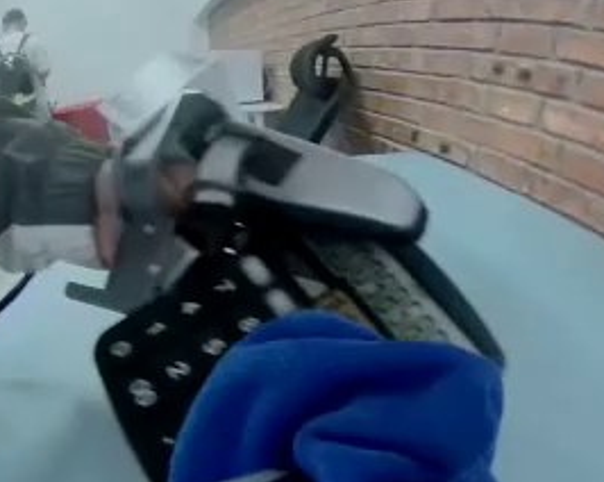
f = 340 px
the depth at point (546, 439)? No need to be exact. 18 centimetres
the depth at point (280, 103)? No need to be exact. 171 centimetres
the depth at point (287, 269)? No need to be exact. 17 centimetres
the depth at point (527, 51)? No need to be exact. 51 centimetres
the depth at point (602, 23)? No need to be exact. 37 centimetres
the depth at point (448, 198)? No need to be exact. 56 centimetres
